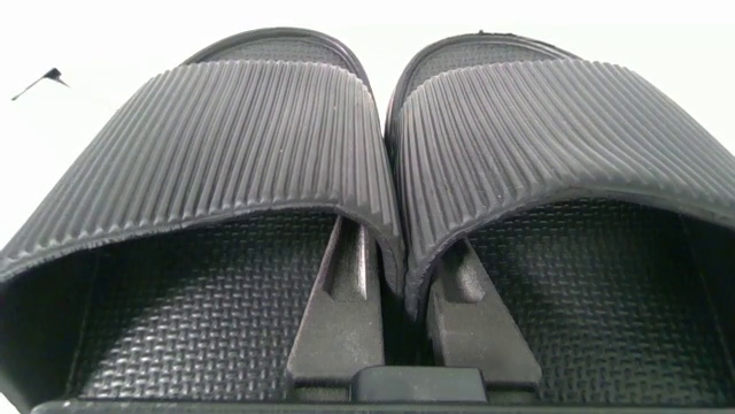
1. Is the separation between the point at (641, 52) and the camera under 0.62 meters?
Yes
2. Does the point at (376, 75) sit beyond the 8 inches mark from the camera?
Yes
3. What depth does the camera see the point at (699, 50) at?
338 millimeters
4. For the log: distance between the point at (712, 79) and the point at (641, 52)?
59 millimeters
